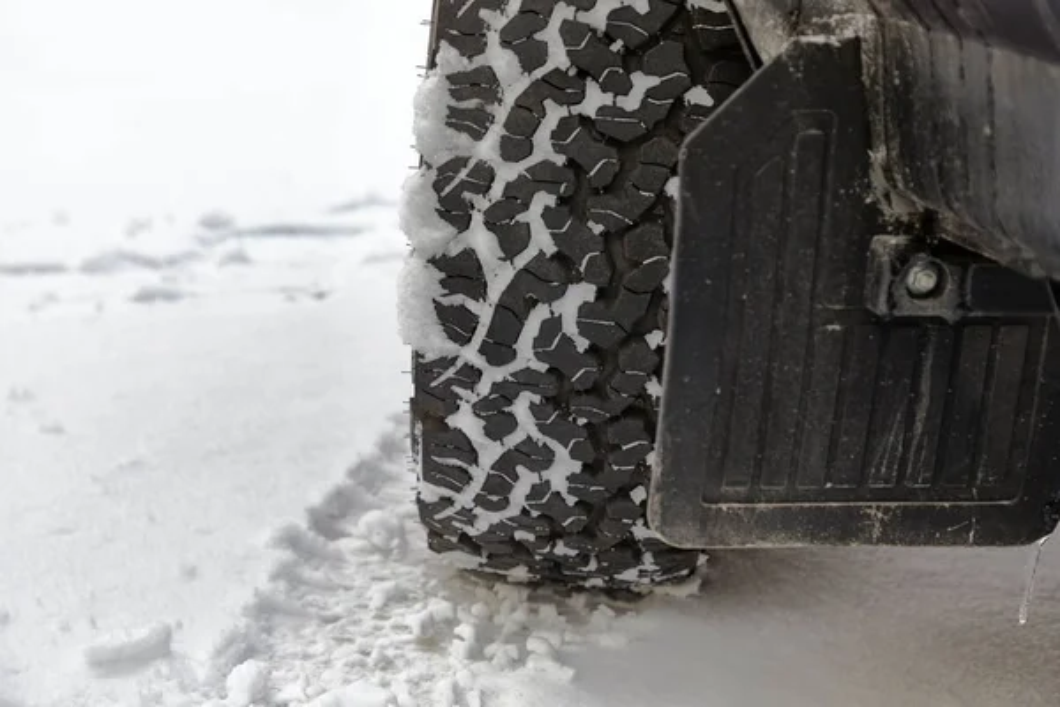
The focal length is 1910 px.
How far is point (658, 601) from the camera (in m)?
2.012
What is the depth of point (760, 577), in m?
2.064
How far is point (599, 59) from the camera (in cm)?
170.5
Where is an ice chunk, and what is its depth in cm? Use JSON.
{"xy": [131, 649], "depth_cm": 182.3}
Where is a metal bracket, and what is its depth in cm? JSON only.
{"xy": [946, 283], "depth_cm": 142.8}
